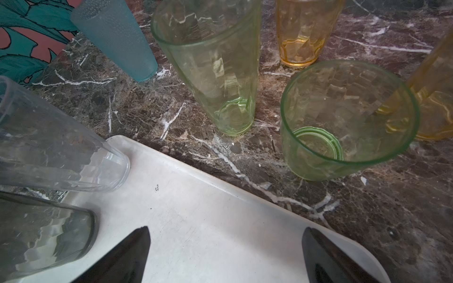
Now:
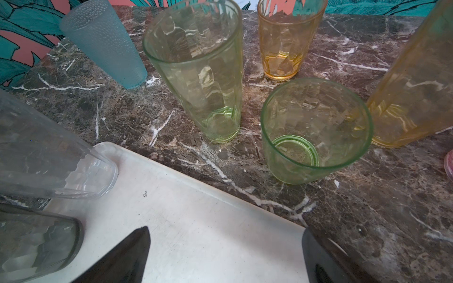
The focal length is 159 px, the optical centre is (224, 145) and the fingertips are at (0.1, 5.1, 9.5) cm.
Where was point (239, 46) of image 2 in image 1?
[257, 25]
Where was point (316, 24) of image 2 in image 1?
[342, 1]
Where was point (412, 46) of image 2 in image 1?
out of view
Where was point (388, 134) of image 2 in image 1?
[428, 125]
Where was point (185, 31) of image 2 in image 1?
[198, 19]
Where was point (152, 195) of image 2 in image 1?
[163, 189]
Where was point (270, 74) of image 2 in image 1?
[287, 61]
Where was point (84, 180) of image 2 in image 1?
[98, 173]
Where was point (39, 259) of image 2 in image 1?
[59, 249]
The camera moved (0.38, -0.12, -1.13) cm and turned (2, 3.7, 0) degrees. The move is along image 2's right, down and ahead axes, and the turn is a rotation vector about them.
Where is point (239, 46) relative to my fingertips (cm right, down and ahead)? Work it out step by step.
Match in image 1: (257, 25)
Lens distortion: small
With the camera's turn undone = (257, 25) rotated by (-2, -3.7, 0) degrees = (246, 35)
Shift in y = 35 - 46 = -11 px
Pixels from centre = 35 - 145 = -110 px
Depth = (focal length × move down - pixels from centre × move ahead) / shift = (159 × (-0.12) - (-110) × (-1.13)) / (-11) = (-19.08 - 124.3) / (-11) = -143.38 / (-11) = 13.0 cm
Right of the camera ≈ 1.3 cm
Down from the camera ≈ -7.6 cm
From the fingertips = (right, down, depth) - fingertips = (1.3, -7.6, 13.0) - (0.1, 5.1, 9.5) = (1.2, -12.7, 3.5) cm
If I closed now, would that point be between the fingertips? no
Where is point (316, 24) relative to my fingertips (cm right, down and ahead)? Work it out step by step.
Match in image 1: (342, 1)
Lens distortion: small
With the camera's turn undone = (342, 1) rotated by (-2, -3.7, 0) degrees = (324, 17)
Shift in x = 324 - 316 = 8 px, too small to triangulate
Depth by eye ≈ 19.7 cm
Right of the camera ≈ 11.5 cm
Down from the camera ≈ -14.1 cm
From the fingertips = (right, down, depth) - fingertips = (11.5, -14.1, 19.7) - (0.1, 5.1, 9.5) = (11.4, -19.2, 10.2) cm
If I closed now, would that point be between the fingertips? no
